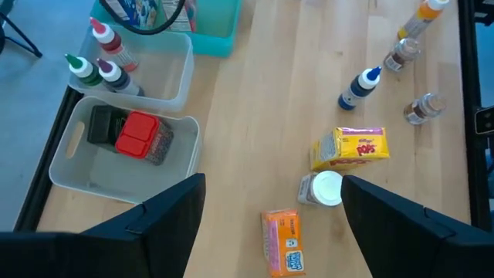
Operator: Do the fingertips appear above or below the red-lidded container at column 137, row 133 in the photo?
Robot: Below.
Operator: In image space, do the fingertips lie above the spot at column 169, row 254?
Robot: Yes.
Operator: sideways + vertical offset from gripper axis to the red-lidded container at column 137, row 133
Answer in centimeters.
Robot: 17.2 centimeters left, 5.7 centimeters down.
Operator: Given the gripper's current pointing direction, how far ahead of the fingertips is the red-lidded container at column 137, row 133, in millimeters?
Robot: 244 millimeters.
